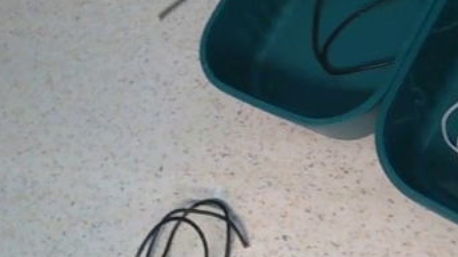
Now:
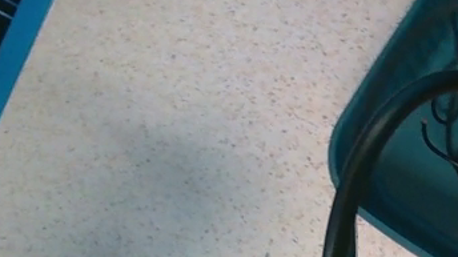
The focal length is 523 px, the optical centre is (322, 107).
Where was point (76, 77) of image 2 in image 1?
out of view
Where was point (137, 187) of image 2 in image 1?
[43, 133]
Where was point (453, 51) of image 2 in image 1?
out of view
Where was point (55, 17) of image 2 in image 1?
out of view
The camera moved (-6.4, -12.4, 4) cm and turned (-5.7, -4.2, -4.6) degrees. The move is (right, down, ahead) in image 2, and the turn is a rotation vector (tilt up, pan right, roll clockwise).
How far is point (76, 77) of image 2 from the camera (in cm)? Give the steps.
Same point in image 1: out of view, so can't triangulate
Depth ~ 58.2 cm
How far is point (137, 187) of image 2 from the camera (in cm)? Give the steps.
Same point in image 1: (43, 133)
Lens distortion: small
Without the rotation = (43, 133) rotated by (5.7, 4.2, 4.6) degrees = (91, 61)
Shift in y = 61 - 187 = -126 px
Pixels from centre = 61 - 107 = -46 px
Depth = (focal length * move down - pixels from centre * move ahead) / shift = (523 * (-12.4) - (-46) * 4) / (-126) = (-6485.2 - (-184)) / (-126) = -6301.2 / (-126) = 50.0 cm
